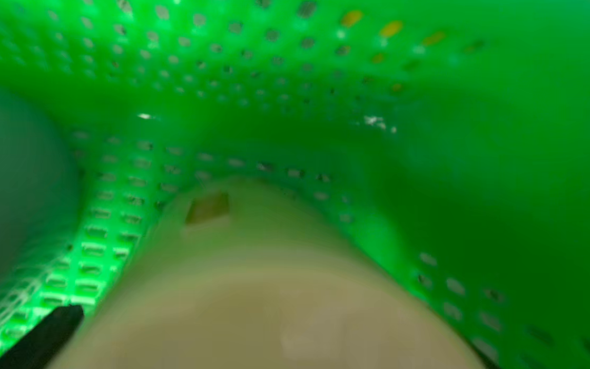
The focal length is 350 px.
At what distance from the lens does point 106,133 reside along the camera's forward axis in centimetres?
11.6

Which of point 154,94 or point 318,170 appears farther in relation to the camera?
point 318,170

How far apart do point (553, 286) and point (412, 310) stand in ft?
0.17

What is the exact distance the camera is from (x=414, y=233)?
0.14 meters

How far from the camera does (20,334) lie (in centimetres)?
12.8

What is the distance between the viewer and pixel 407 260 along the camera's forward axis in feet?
0.46

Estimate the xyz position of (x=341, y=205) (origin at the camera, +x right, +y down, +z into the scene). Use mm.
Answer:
(17, 7, 144)

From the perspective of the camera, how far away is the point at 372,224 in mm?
146

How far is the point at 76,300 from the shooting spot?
128 mm

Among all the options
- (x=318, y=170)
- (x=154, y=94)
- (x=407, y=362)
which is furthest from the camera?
(x=318, y=170)

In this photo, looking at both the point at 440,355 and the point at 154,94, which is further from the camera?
the point at 154,94

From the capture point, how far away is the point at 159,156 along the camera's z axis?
0.411ft

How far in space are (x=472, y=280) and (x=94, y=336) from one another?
10.5cm

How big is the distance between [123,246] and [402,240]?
104 mm

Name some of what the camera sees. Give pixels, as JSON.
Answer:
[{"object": "cream tea canister", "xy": [249, 298]}]

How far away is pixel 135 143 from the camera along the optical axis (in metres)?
0.12

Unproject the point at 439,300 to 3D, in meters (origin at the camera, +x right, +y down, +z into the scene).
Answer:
(0.045, 0.034, 0.130)
